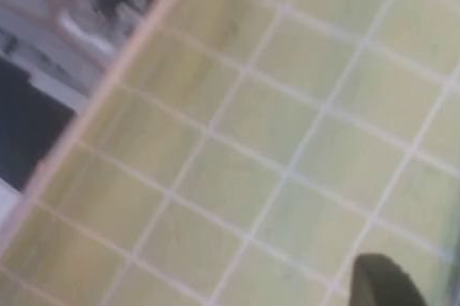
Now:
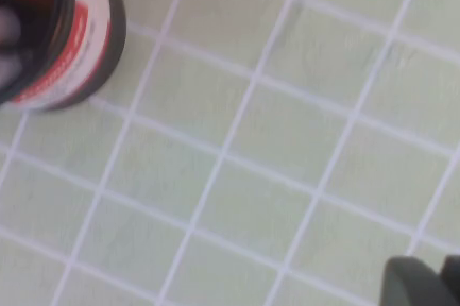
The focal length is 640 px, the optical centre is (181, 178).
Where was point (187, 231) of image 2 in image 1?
out of view
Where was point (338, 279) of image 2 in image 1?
out of view
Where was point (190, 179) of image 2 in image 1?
out of view
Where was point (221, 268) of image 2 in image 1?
out of view
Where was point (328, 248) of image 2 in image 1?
out of view
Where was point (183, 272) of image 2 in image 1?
out of view
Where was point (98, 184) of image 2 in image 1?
out of view
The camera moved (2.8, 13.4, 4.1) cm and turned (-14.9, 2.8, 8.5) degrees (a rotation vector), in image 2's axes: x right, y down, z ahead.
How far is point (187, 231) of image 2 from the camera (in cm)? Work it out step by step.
Same point in image 1: out of view, so can't triangulate
Depth: about 30.6 cm
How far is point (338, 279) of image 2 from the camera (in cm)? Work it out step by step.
Same point in image 1: out of view, so can't triangulate
Depth: about 29.8 cm
